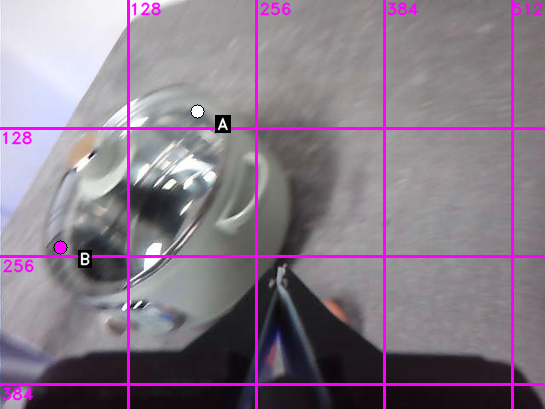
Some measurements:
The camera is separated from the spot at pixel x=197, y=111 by 0.414 meters.
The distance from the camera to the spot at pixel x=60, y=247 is 0.406 meters.
